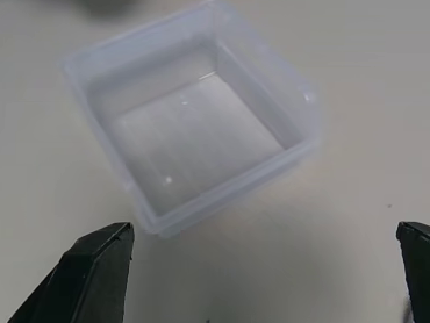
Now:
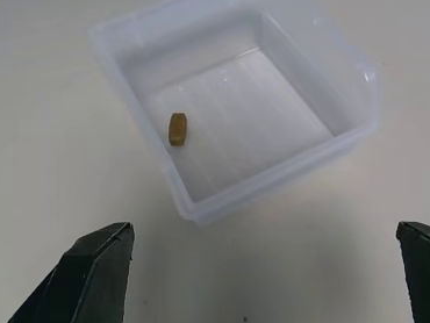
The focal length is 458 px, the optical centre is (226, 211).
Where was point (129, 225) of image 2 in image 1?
on the gripper
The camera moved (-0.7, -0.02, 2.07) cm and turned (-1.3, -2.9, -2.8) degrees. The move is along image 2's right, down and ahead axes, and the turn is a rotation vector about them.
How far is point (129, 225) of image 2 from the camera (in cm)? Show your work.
Match in image 1: it moves with the camera, so can't triangulate
Estimated depth ≈ 12.7 cm
